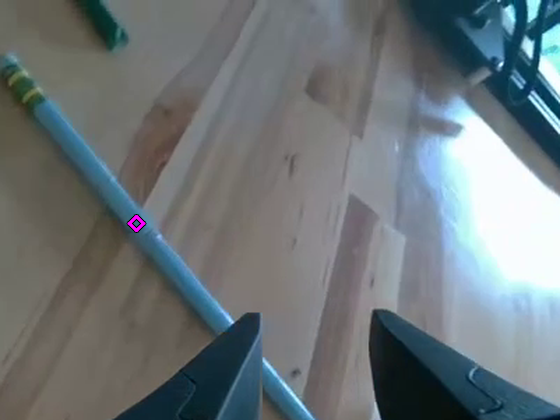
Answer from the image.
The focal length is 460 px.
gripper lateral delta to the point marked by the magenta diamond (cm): 5.5 left
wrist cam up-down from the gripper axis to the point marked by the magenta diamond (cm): 1.1 up
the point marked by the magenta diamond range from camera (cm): 15.5
